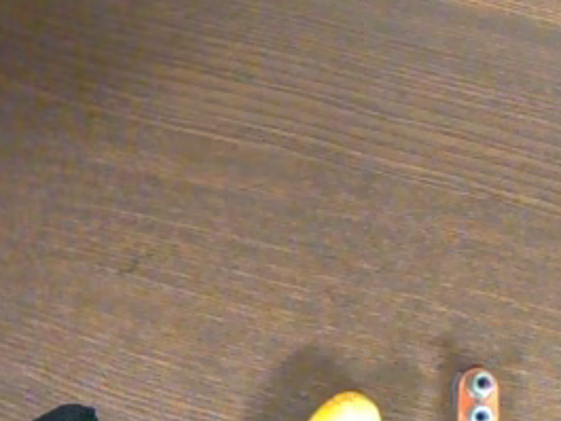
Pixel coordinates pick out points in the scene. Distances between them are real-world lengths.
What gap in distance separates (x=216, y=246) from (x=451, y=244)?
0.104 meters

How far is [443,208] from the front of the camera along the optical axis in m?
0.310

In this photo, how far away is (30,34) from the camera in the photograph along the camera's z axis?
1.201 feet

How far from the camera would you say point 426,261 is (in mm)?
302

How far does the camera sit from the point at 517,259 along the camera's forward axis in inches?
11.69

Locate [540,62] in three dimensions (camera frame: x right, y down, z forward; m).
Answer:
(0.131, -0.075, 0.330)

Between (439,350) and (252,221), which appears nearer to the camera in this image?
(439,350)

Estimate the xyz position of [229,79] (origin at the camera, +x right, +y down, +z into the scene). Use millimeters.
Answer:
(-23, -64, 345)

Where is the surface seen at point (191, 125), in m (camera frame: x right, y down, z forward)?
(-0.039, -0.040, 0.339)

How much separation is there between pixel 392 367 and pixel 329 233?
65mm

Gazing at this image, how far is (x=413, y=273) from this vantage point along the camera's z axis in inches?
11.85

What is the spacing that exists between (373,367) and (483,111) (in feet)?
0.438

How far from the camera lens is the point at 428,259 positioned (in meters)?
0.302

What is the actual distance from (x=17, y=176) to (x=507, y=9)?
0.815ft

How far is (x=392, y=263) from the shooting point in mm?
304

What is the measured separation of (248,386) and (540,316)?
0.128 metres

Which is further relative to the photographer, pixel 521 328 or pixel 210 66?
pixel 210 66

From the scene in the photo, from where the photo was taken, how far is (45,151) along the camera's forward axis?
1.124 ft

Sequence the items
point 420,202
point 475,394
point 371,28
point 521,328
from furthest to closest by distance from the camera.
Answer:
point 371,28
point 420,202
point 521,328
point 475,394

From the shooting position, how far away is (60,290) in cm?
31.8

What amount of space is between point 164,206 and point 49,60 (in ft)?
0.318

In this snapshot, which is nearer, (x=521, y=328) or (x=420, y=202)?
(x=521, y=328)

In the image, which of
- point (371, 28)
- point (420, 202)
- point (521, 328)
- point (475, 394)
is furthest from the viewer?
point (371, 28)
